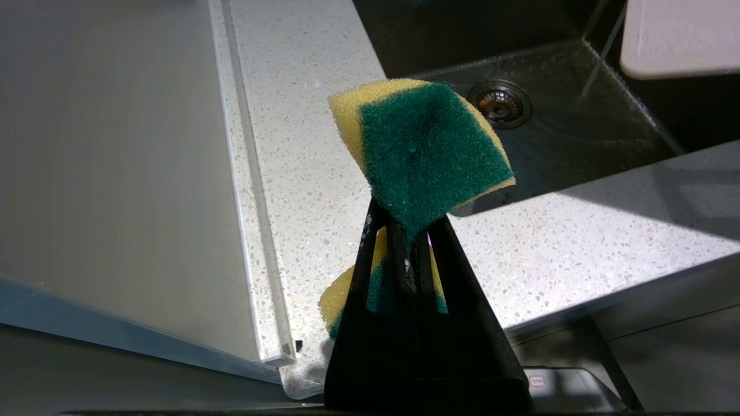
Input: Let me know how far beyond the surface at 317,356 the surface at 615,37 sits along the viewing direction. (in centimetres)
Output: 41.5 cm.
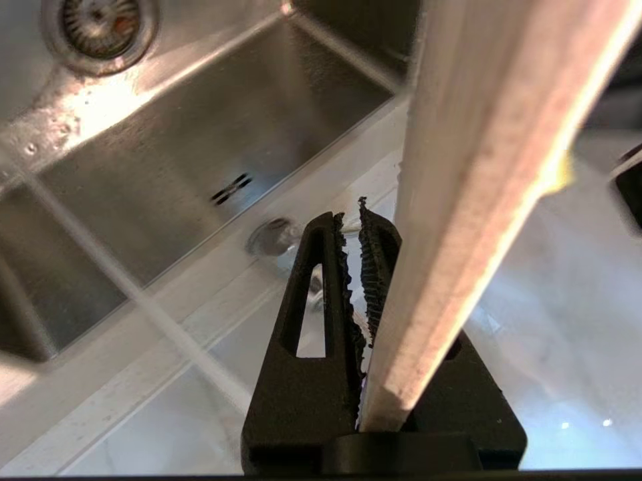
Input: Let me know how far beyond the surface at 148,432 the surface at 577,244 sits along the viewing direction. (in centimetres)
Output: 10.7 cm.
